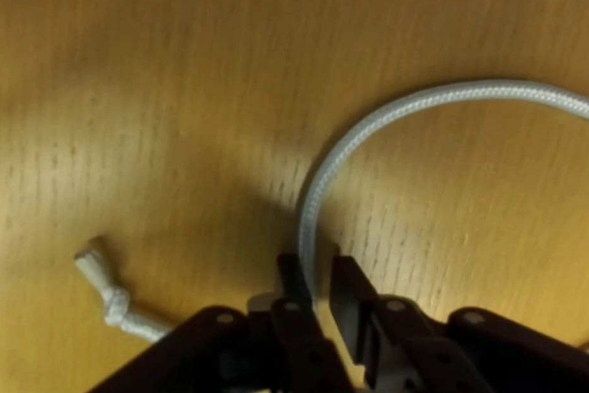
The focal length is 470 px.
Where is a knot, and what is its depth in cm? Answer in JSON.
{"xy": [114, 294], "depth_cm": 15.8}
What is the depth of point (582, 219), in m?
0.178
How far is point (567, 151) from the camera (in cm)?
16.9
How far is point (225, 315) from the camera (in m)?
0.120
